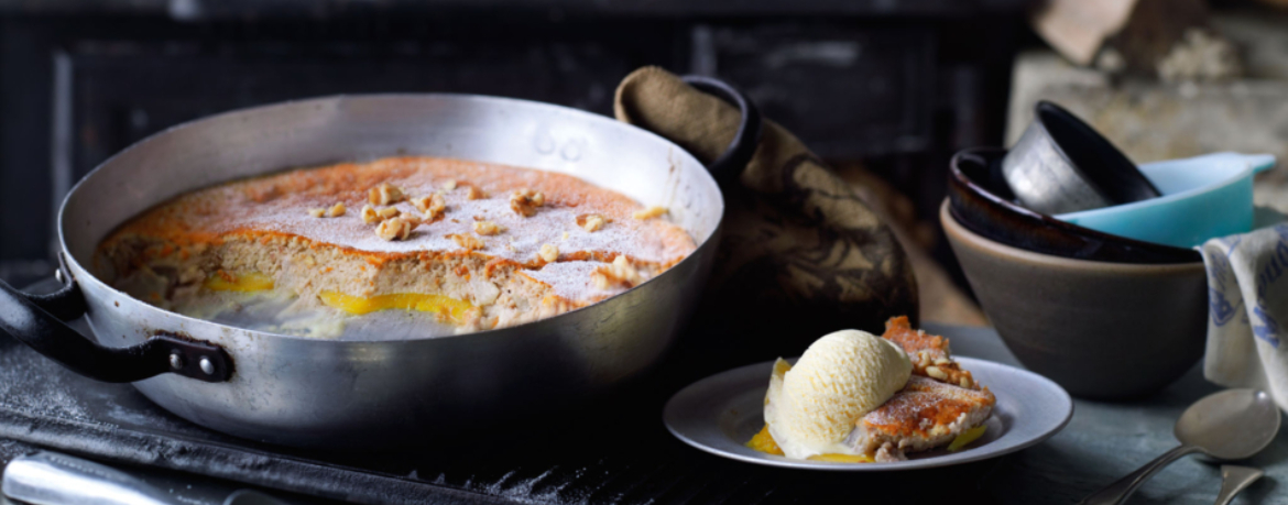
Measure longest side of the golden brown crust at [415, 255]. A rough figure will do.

0.27 metres

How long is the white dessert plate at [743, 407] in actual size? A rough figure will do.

0.17 metres

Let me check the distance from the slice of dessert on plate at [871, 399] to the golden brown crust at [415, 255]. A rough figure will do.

0.20 metres

